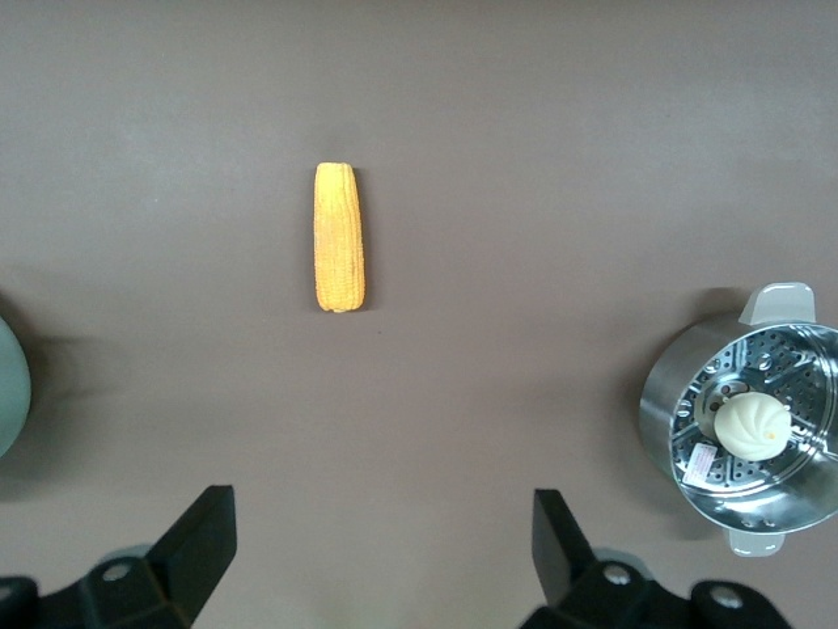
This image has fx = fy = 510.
How far away does the corn at (x=338, y=248) sit from the point where this was shot?
A: 100.8cm
B: 13.6cm
C: 51.7cm
D: 26.5cm
-> C
Please say if the corn at (x=338, y=248) is on the left or right of the tool.
A: right
B: left
-> B
in gripper-cam coordinates, is the corn at (x=338, y=248) an up move or a down move?
A: up
B: down
-> A
